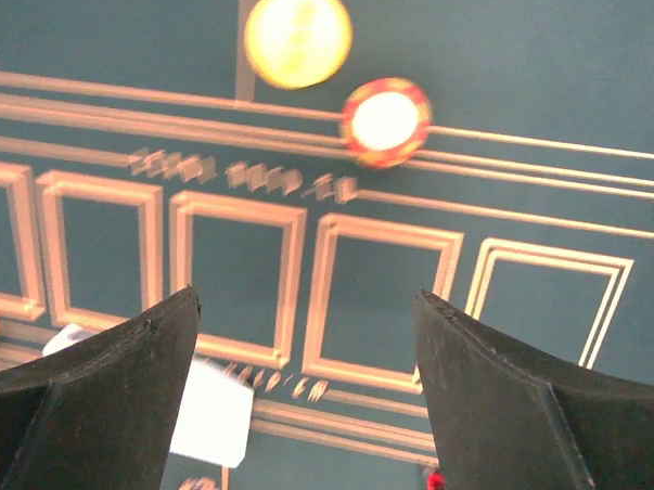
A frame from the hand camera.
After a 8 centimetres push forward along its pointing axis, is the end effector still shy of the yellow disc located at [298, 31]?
yep
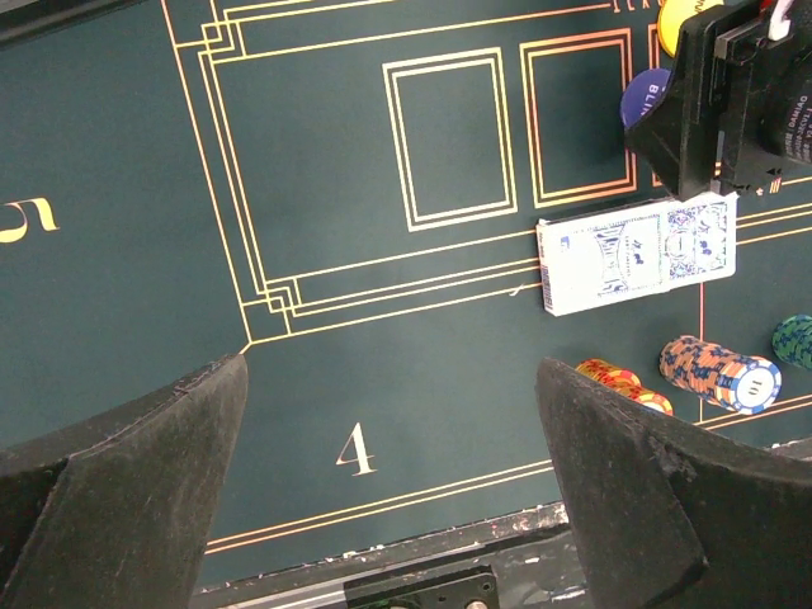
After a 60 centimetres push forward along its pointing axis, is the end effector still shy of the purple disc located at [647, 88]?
nope
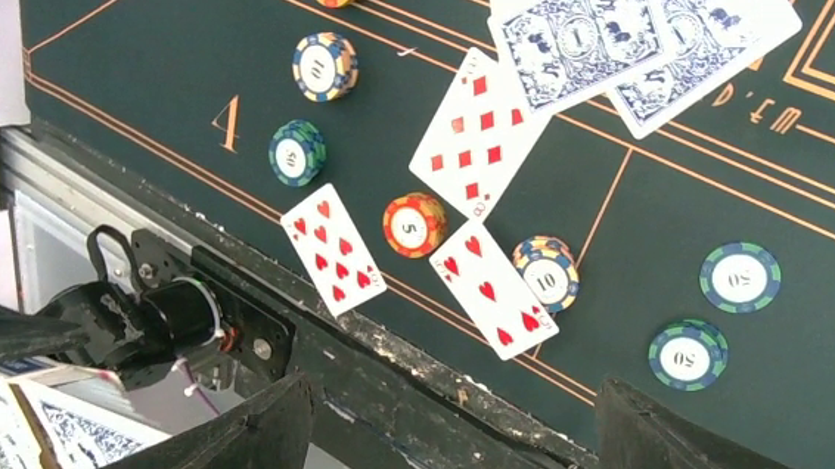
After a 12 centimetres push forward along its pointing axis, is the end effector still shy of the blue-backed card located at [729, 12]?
yep
